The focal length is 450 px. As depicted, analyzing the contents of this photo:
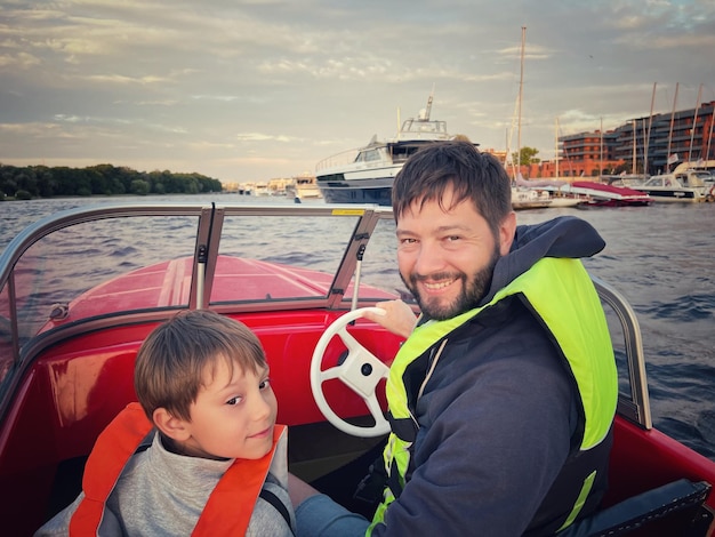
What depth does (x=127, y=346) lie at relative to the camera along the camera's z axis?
2.27m

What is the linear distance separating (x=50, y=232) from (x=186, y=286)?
84 centimetres

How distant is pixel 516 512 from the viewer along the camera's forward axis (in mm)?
869

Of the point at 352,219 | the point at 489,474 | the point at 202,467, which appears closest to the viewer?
the point at 489,474

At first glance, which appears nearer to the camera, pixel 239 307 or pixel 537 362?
pixel 537 362

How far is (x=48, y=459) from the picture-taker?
6.52 feet

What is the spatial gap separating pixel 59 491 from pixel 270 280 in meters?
1.57

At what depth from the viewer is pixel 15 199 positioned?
4832 millimetres

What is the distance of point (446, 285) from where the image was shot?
4.25 feet

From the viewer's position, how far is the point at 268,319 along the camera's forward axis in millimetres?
2787

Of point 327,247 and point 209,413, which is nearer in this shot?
point 209,413

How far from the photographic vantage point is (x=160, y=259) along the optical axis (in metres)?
2.59

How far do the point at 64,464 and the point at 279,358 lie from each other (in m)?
1.14

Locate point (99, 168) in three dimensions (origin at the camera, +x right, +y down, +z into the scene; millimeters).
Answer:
(-8105, -3145, 14312)

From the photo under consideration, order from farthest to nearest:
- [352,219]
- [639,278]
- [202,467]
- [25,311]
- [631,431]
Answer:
1. [639,278]
2. [352,219]
3. [25,311]
4. [631,431]
5. [202,467]

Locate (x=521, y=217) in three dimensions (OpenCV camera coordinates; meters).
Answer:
(10.14, -3.14, 28.14)

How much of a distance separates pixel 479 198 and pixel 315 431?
6.76 ft

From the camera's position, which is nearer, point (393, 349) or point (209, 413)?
point (209, 413)

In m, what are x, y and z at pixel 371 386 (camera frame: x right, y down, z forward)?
(0.08, 0.68, 2.60)

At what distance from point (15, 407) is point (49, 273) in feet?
1.98

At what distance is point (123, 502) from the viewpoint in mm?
1209

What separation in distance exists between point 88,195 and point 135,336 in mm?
11459

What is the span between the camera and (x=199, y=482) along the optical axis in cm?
116
